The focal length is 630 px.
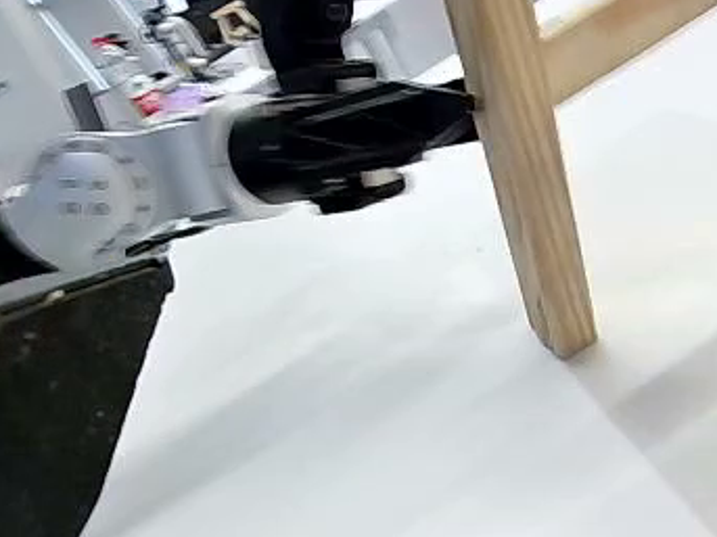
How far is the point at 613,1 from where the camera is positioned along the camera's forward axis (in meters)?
0.216

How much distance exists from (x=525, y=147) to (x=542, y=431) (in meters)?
0.106

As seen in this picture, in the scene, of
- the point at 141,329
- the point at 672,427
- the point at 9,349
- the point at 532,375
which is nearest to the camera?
the point at 9,349

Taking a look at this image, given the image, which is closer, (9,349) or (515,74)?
(9,349)

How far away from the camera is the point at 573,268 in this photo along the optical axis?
238 millimetres

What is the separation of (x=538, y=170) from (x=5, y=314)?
0.186 metres

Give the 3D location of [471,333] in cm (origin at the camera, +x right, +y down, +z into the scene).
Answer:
(5.6, 3.2, 30.7)

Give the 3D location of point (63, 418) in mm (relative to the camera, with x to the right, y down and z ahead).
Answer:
(-33, 17, 79)

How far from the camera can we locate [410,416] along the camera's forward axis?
28.5cm

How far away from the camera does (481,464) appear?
0.780 ft

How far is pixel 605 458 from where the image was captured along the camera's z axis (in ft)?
0.680

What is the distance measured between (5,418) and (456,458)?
0.656ft

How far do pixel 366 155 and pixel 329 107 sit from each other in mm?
25

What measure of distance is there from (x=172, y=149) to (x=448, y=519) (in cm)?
19.4

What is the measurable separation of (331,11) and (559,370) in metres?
0.192

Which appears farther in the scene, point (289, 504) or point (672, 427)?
point (289, 504)

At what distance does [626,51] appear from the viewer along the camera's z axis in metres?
0.220

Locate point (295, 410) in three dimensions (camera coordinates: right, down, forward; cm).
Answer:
(-3.1, 7.3, 34.1)

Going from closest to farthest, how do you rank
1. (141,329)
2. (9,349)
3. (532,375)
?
(9,349), (141,329), (532,375)

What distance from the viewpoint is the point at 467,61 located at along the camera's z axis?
21.9cm

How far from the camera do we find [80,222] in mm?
314

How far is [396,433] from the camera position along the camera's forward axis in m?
0.281

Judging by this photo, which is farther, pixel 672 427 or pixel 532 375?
pixel 532 375
